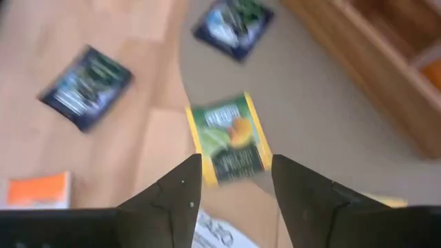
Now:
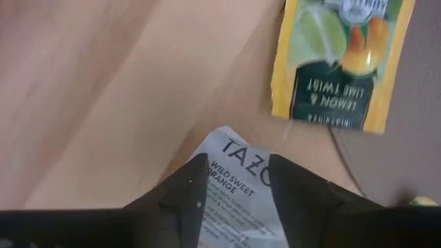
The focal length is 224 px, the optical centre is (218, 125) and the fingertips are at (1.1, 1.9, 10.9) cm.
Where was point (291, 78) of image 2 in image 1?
[209, 162]
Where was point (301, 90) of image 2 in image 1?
[218, 166]
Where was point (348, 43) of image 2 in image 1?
[230, 135]
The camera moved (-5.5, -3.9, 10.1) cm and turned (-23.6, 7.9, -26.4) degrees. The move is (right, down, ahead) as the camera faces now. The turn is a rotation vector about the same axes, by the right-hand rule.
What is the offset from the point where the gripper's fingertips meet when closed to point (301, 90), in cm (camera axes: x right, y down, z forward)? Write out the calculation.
In image 1: (218, 166)
Lens distortion: small
Corrected for the turn = (218, 166) rotated by (23.6, -7.9, 26.4) degrees = (190, 64)
Disparity in x = 190 - 301 = -111 px
Pixels from centre = 190 - 218 = -28 px
Depth = (focal length · move right - pixels from centre · move ahead) / disparity = (224 · (-5.5) - (-28) · 10.1) / (-111) = (-1232 - (-282.8)) / (-111) = -949.2 / (-111) = 8.6 cm
Right of the camera = (x - centre x) · depth / focal length = (301 - 218) · 8.6 / 224 = 3.2 cm
Down from the camera = (y - centre y) · depth / focal length = (90 - 125) · 8.6 / 224 = -1.3 cm
Offset = (right, down, depth) - fingertips = (3.2, -1.3, 8.6) - (1.1, 1.9, 10.9) = (2.1, -3.2, -2.3) cm
Between the fingers? no
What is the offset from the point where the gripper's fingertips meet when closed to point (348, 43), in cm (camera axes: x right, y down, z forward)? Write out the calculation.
In image 1: (230, 135)
Lens distortion: small
Corrected for the turn = (230, 135) rotated by (23.6, -7.9, 26.4) degrees = (216, 39)
Disparity in x = 216 - 348 = -132 px
Pixels from centre = 216 - 218 = -2 px
Depth = (focal length · move right - pixels from centre · move ahead) / disparity = (224 · (-5.5) - (-2) · 10.1) / (-132) = (-1232 - (-20.2)) / (-132) = -1211.8 / (-132) = 9.2 cm
Right of the camera = (x - centre x) · depth / focal length = (348 - 218) · 9.2 / 224 = 5.3 cm
Down from the camera = (y - centre y) · depth / focal length = (43 - 125) · 9.2 / 224 = -3.4 cm
Offset = (right, down, depth) - fingertips = (5.3, -3.4, 9.2) - (1.1, 1.9, 10.9) = (4.2, -5.3, -1.7) cm
Between the fingers? no
